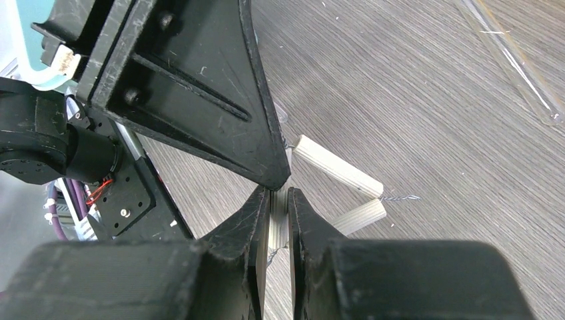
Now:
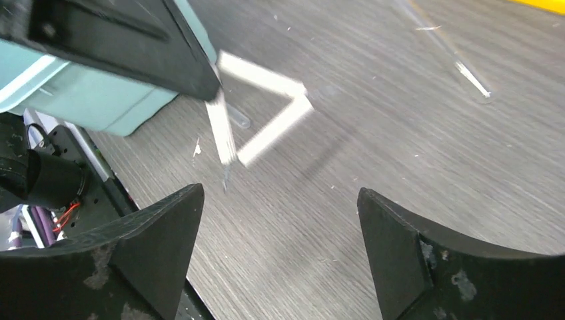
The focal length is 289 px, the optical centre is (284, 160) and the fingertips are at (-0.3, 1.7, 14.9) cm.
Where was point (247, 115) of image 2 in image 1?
[285, 109]
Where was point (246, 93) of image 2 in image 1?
[285, 84]
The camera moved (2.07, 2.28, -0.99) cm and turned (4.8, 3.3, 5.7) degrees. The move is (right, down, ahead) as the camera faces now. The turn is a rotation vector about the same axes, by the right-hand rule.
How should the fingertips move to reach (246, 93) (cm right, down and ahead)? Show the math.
In image 1: (285, 84)
Lens distortion: small
With the camera's turn undone = (285, 84) rotated by (-4.8, -3.3, -5.7) degrees = (262, 110)
Parallax in y = 110 - 93 = 17 px
Pixels from centre = 110 - 160 = -50 px
Depth = (focal length × move down - pixels from centre × move ahead) / parallax = (289 × 2.28 - (-50) × (-0.99)) / 17 = (658.92 - 49.5) / 17 = 609.42 / 17 = 35.8 cm
Right of the camera ≈ -4.7 cm
Down from the camera ≈ -8.5 cm
Offset = (right, down, depth) - fingertips = (-4.7, -8.5, 35.8) - (-0.3, 1.7, 14.9) = (-4.4, -10.2, 20.9) cm
Is that point where the fingertips would close? no
